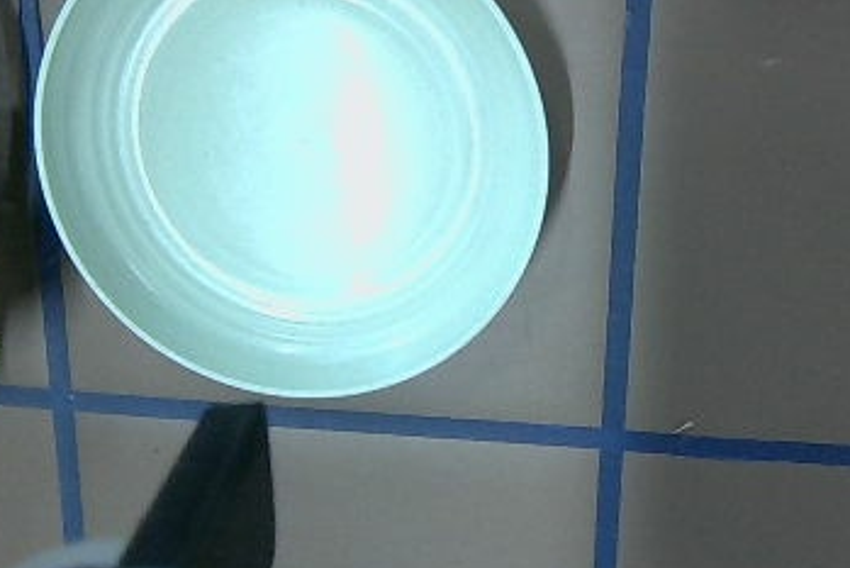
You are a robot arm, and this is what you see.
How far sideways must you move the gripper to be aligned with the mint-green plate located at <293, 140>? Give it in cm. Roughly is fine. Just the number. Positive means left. 11
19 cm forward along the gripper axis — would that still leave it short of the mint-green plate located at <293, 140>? Yes.
